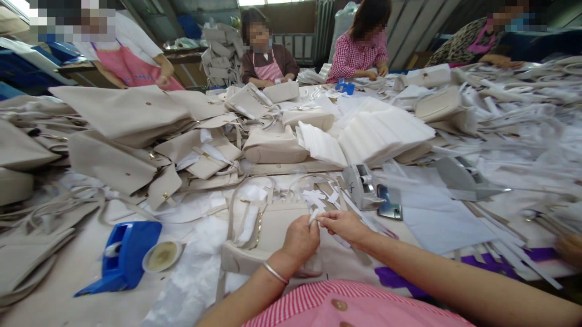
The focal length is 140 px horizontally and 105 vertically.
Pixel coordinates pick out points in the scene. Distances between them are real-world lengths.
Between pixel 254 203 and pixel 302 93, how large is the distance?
122.9 cm

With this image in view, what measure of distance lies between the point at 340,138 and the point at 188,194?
0.777 m

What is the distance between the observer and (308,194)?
0.556 m

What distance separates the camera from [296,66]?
123.0cm

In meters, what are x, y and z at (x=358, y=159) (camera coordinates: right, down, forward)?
(0.288, -0.024, 0.579)

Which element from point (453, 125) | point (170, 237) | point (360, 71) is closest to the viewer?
point (170, 237)

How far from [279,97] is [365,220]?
1.160 meters

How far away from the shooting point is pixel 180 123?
553 millimetres

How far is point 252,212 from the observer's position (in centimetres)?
46.7

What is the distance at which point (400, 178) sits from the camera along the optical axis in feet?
1.942

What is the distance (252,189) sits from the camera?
1.866ft

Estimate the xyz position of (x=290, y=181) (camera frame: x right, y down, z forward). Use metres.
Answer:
(0.010, 0.098, 0.595)

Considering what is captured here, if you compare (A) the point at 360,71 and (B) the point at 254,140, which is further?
(A) the point at 360,71

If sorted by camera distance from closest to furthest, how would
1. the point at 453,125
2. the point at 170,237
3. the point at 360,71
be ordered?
the point at 170,237 → the point at 453,125 → the point at 360,71

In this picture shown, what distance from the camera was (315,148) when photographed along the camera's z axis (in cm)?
53.1

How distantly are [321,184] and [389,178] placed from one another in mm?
289

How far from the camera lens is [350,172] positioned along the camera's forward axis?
1.810ft

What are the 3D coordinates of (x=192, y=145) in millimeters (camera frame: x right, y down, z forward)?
(-402, -106, 591)

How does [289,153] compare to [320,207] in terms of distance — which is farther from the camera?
[289,153]

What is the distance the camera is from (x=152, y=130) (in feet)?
1.626

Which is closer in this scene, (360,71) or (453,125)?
(453,125)

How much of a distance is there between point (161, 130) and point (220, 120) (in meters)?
0.211

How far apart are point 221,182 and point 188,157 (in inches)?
7.98
